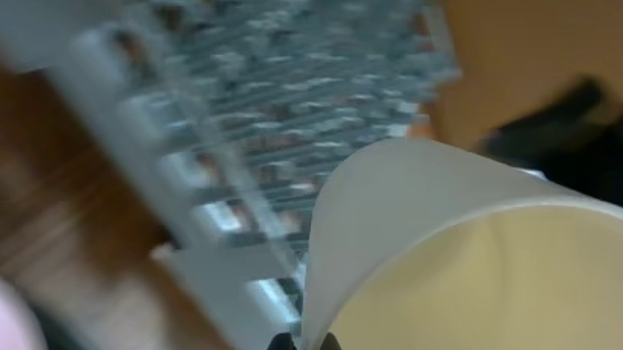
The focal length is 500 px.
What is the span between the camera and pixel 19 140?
0.287 m

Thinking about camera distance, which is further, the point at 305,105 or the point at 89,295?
the point at 305,105

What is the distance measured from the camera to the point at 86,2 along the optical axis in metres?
0.243

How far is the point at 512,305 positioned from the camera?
138 millimetres

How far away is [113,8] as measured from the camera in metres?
0.244

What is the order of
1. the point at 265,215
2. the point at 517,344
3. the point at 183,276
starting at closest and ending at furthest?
the point at 517,344
the point at 265,215
the point at 183,276

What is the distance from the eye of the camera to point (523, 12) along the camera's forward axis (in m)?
0.741

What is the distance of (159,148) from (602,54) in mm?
700

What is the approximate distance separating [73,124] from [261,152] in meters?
0.169

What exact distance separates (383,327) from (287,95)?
1.189ft

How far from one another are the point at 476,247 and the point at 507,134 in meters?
0.135

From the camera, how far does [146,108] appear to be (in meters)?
0.284

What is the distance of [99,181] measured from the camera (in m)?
0.327

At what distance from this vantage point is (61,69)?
274 millimetres

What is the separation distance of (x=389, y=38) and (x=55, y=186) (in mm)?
440

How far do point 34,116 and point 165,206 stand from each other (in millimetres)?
94

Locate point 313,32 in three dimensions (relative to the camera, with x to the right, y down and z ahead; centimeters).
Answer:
(0.1, -15.0, 52.7)

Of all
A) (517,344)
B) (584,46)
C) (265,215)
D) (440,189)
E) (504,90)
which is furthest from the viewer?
(504,90)

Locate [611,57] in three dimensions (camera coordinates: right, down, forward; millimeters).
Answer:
(443, -174, 731)

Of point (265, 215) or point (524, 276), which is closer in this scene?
point (524, 276)

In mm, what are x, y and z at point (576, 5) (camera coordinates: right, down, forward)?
(377, -242, 706)

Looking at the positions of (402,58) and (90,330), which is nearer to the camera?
(90,330)

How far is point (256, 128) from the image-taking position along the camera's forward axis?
17.63 inches
